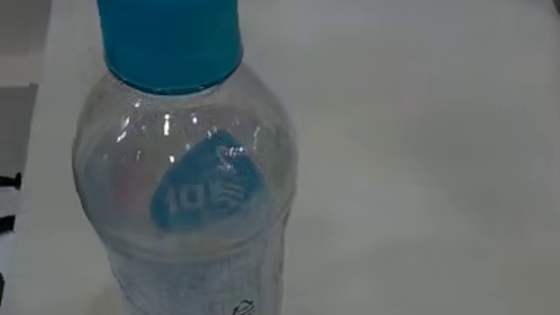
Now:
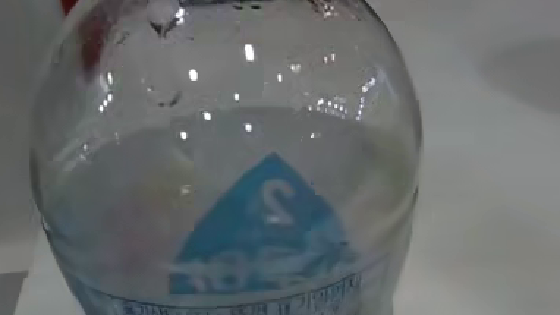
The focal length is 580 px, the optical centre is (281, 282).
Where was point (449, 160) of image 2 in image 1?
[408, 46]
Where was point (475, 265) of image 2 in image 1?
[404, 158]
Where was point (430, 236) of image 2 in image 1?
[373, 126]
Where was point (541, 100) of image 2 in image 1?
out of view
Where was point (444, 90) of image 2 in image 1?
out of view
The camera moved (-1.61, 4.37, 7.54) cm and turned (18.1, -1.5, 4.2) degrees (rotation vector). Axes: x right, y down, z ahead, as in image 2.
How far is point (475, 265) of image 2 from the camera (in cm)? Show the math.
Same point in image 1: (404, 158)
Lens distortion: small
With the camera's turn undone = (404, 158) rotated by (-18.1, 1.5, -4.2) degrees = (415, 334)
Shift in y = 334 - 265 = 69 px
Pixels from centre = 334 - 282 = 52 px
Depth = (focal length * move down - pixels from centre * move ahead) / shift = (580 * 4.37 - 52 * 7.54) / 69 = (2534.6 - 392.08) / 69 = 2142.52 / 69 = 31.1 cm
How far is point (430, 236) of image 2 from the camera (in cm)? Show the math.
Same point in image 1: (373, 126)
Lens distortion: small
With the camera's turn undone = (373, 126) rotated by (-18.1, 1.5, -4.2) degrees = (381, 306)
Shift in y = 306 - 236 = 70 px
Pixels from centre = 306 - 282 = 24 px
Depth = (focal length * move down - pixels from centre * move ahead) / shift = (580 * 4.37 - 24 * 7.54) / 70 = (2534.6 - 180.96) / 70 = 2353.64 / 70 = 33.6 cm
